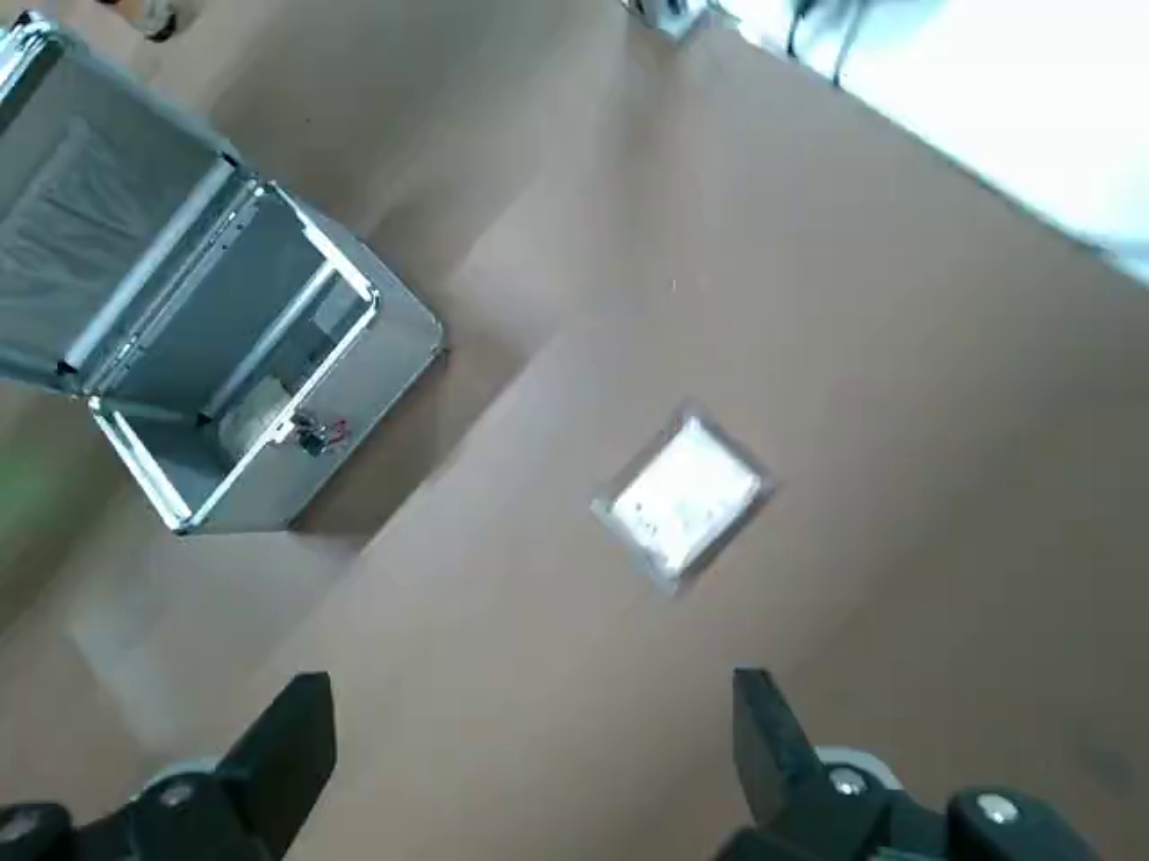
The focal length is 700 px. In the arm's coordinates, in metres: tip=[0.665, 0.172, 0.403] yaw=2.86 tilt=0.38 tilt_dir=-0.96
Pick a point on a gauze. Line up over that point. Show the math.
Gauze: pixel (683, 494)
Where the gripper would land: (720, 563)
Gap right in the picture ≈ -0.028 m
Gap up in the picture ≈ 0.053 m
Picture right, in the arm's axes = (cos(yaw), sin(yaw)) = (cos(2.86), sin(2.86)) = (-0.961, 0.278)
Picture up, in the arm's axes = (-sin(yaw), cos(yaw)) = (-0.278, -0.961)
Move = gap right × picture right + gap up × picture up = -0.028 × (-0.961, 0.278) + 0.053 × (-0.278, -0.961) = (0.012, -0.059) m
Goal = tip + move = (0.665, 0.172) + (0.012, -0.059) = (0.677, 0.113) m
Distance to move = √(0.012² + (-0.059)²) = 0.060 m
Lined up before moving (within 0.02 m)? 0.060 ≥ 0.02, so no
